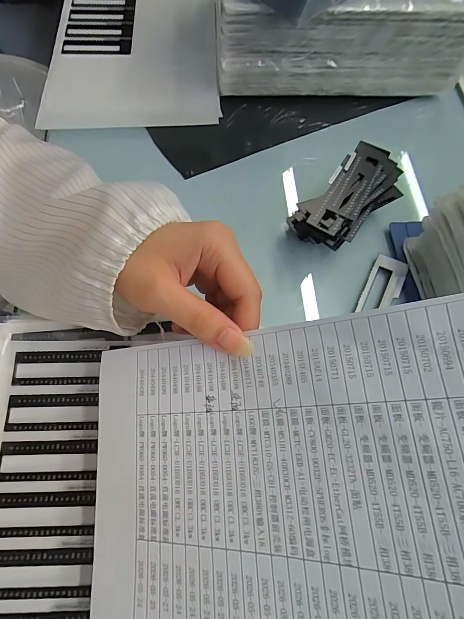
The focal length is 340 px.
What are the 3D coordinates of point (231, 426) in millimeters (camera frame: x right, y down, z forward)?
(-2, 66, 187)

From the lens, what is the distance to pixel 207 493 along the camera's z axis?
18.0cm

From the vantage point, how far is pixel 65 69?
0.405 metres

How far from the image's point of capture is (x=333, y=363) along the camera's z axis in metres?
0.175

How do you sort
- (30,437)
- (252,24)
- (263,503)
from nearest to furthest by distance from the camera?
(263,503), (30,437), (252,24)

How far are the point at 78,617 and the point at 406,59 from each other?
0.560 meters

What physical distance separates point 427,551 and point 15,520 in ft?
0.751

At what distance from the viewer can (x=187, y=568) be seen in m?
0.172

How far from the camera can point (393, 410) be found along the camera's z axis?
0.160 m

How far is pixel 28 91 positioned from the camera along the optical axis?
629mm

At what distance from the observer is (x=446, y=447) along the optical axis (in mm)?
149

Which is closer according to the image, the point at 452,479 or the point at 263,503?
the point at 452,479

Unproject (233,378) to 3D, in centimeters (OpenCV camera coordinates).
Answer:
(-0.1, 4.1, 19.5)

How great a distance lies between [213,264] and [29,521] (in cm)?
20.4

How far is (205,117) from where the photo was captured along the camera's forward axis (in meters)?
0.363

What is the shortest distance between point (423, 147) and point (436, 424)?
0.447 m

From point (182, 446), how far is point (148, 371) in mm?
50

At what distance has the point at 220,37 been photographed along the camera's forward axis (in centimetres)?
35.1

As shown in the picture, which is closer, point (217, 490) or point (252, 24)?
point (217, 490)

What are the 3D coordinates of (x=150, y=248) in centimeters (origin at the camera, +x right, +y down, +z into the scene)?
(-4.8, -3.4, 19.1)

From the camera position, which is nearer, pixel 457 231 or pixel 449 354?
pixel 449 354

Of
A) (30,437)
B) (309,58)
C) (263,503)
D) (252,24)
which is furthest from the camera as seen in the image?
(309,58)

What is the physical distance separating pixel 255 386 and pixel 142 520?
0.100 meters
